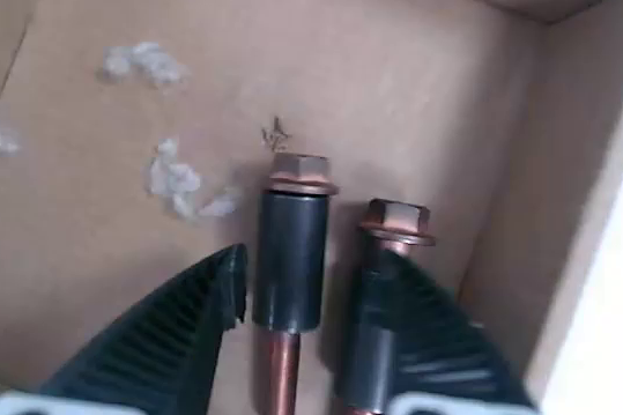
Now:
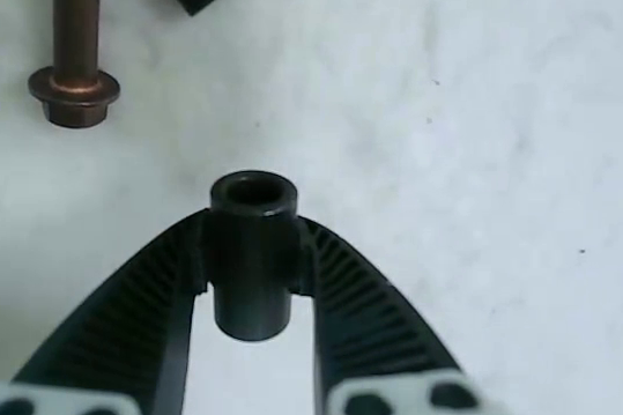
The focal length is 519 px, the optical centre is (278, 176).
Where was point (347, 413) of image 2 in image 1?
on the gripper
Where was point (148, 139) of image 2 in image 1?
out of view
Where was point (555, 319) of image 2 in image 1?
out of view
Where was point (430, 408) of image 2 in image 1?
on the gripper
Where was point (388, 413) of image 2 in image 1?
on the gripper
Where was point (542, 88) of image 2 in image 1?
out of view
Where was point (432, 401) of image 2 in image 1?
on the gripper
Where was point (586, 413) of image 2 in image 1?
out of view
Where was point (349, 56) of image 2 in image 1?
out of view
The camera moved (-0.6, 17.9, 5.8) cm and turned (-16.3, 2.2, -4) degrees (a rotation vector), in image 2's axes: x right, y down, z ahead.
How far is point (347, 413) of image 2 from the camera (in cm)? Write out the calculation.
In image 1: it moves with the camera, so can't triangulate
Depth ≈ 7.4 cm
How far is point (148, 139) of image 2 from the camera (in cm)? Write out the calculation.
In image 1: out of view, so can't triangulate
Depth ≈ 14.7 cm
